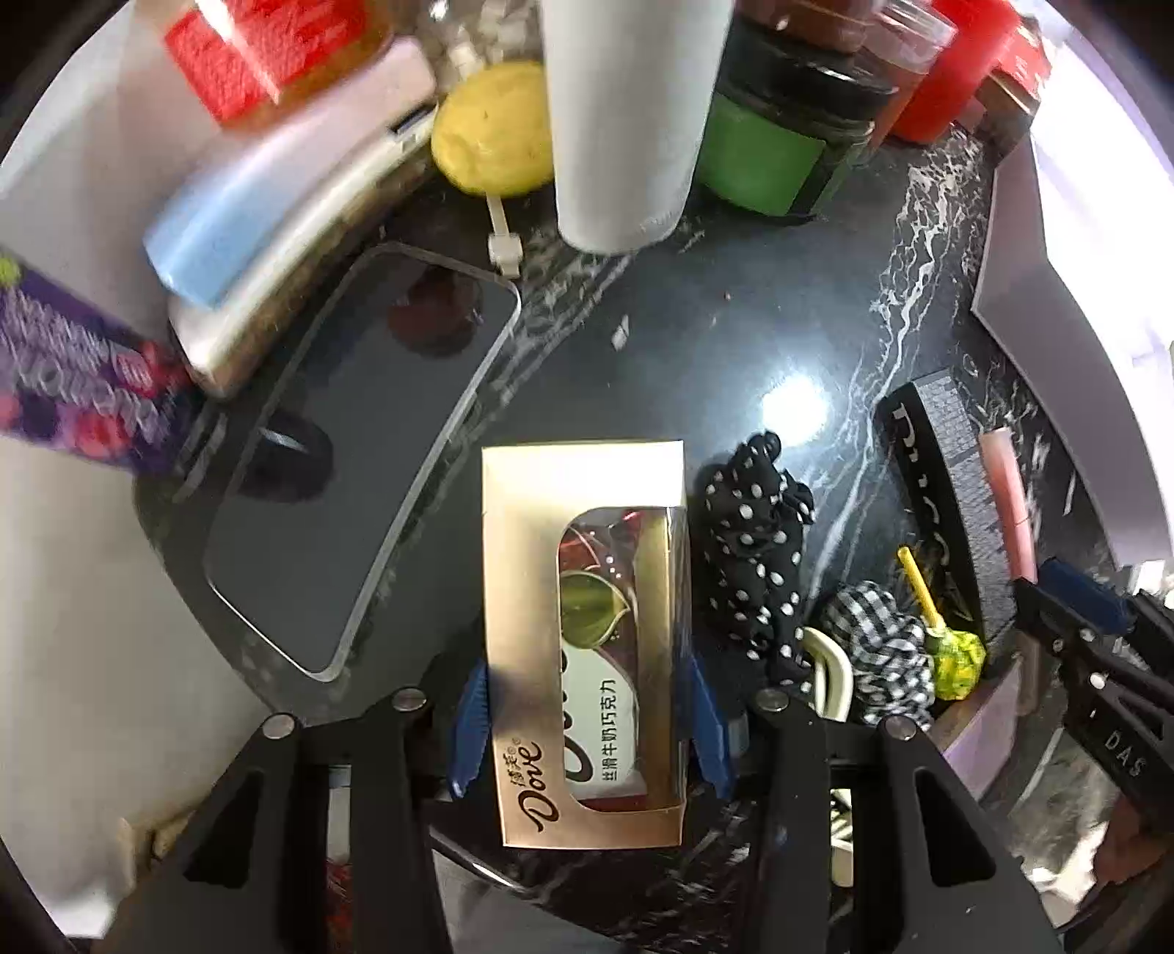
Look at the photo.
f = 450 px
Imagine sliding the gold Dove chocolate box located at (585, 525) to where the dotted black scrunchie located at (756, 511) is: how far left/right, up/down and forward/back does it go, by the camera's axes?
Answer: 44 millimetres to the right, then 2 millimetres up, then 19 millimetres forward.
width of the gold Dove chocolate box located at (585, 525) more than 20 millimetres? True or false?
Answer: True.
